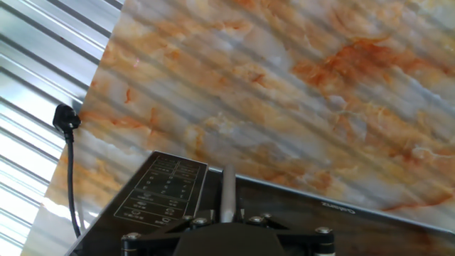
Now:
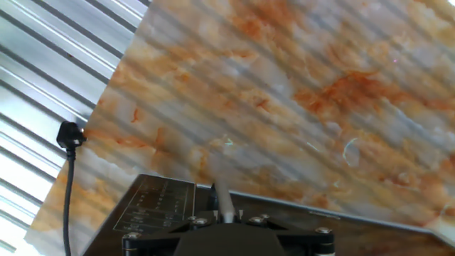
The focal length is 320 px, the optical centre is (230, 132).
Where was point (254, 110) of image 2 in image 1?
[249, 86]
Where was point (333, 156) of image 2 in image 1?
[337, 131]
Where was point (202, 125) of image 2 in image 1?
[197, 103]
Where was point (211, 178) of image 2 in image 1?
[208, 157]
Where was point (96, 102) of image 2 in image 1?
[89, 84]
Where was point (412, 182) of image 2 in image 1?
[427, 157]
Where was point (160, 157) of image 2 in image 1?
[155, 137]
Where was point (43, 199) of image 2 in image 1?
[50, 179]
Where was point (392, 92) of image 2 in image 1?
[406, 59]
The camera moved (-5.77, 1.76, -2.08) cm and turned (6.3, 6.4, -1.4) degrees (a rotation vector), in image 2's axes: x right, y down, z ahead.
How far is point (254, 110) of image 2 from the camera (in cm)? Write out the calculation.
Same point in image 1: (249, 86)
Lens distortion: small
With the camera's turn undone = (249, 86) rotated by (-6.3, -6.4, 1.4) degrees = (214, 122)
Parallax in x = 214 − 254 = -40 px
Pixels from centre = 214 − 230 = -16 px
Depth = (focal length × move right − pixels from centre × move ahead) / parallax = (320 × (-5.77) − (-16) × (-2.08)) / (-40) = (-1846.4 − 33.28) / (-40) = -1879.68 / (-40) = 47.0 cm
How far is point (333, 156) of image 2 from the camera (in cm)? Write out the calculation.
Same point in image 1: (337, 131)
Lens distortion: small
With the camera's turn undone = (337, 131) rotated by (-6.3, -6.4, 1.4) degrees = (299, 168)
Parallax in x = 299 − 333 = -34 px
Pixels from centre = 299 − 230 = 69 px
Depth = (focal length × move right − pixels from centre × move ahead) / parallax = (320 × (-5.77) − 69 × (-2.08)) / (-34) = (-1846.4 − (-143.52)) / (-34) = -1702.88 / (-34) = 50.1 cm
